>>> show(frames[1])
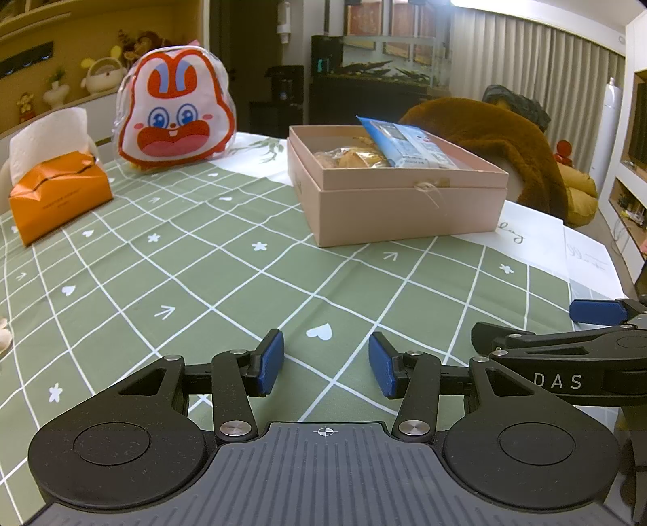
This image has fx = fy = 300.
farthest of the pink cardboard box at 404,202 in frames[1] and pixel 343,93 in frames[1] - Pixel 343,93 in frames[1]
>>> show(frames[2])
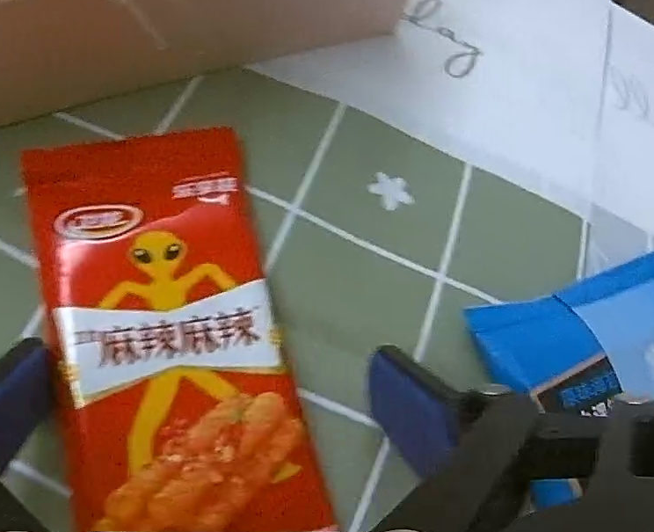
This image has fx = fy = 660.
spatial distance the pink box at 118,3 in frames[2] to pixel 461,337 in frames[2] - 13.6 cm
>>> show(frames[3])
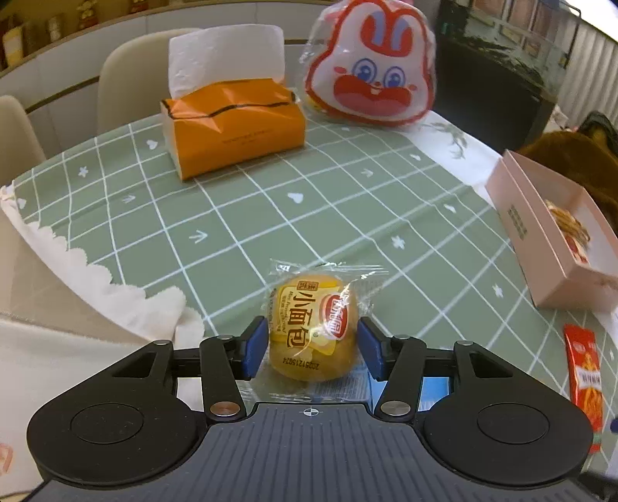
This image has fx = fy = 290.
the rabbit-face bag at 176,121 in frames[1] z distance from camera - 39.6 cm
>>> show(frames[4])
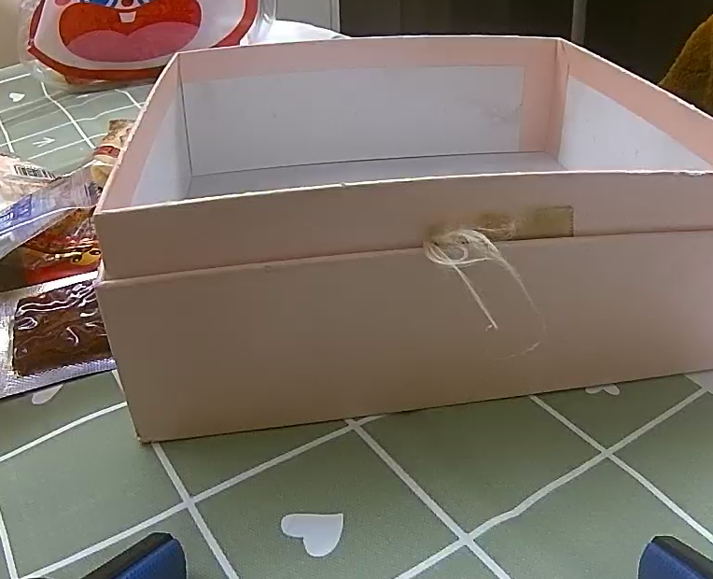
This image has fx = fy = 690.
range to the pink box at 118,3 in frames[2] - 16.5 cm
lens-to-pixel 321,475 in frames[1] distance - 4.7 cm
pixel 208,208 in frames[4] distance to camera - 15.5 cm
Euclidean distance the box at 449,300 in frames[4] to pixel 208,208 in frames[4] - 6.4 cm
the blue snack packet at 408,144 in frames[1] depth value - 29.0 cm
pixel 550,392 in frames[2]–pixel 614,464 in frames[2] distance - 9.2 cm
